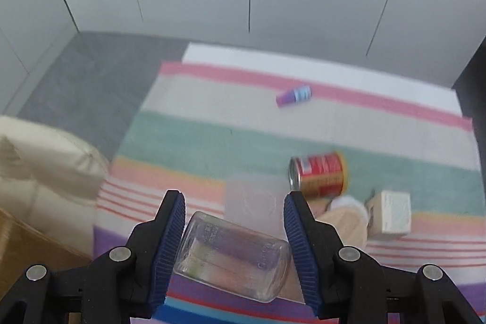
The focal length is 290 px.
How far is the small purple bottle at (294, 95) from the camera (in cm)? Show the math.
Real size ≈ 5.8 cm
Edge pixels: (276, 100), (311, 91)
Size in the image = sqrt((311 - 276)^2 + (100 - 91)^2) = 36 px
Depth = focal length * real size / size in the image = 290 * 5.8 / 36 = 46.7 cm
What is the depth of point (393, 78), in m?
0.478
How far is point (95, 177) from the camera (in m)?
0.364
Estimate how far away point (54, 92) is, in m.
1.089
